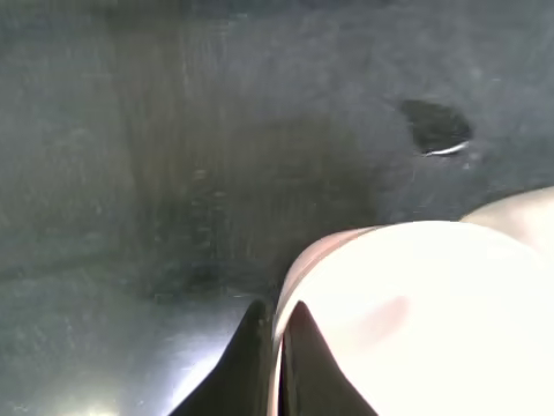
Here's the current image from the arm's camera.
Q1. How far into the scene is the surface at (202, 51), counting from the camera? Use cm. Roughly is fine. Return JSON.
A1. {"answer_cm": 16}

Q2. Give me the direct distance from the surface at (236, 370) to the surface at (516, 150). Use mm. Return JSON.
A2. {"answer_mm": 202}

